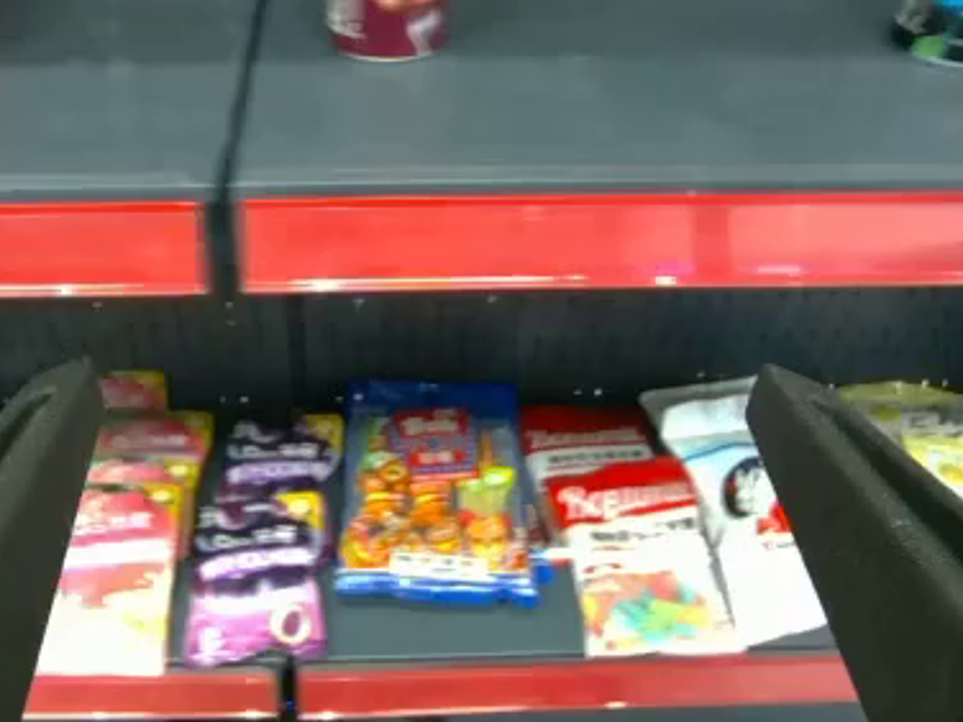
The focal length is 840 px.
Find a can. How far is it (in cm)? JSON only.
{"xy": [377, 29], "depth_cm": 44.3}
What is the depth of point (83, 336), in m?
0.787
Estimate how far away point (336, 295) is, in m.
0.761
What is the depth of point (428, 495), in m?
0.716
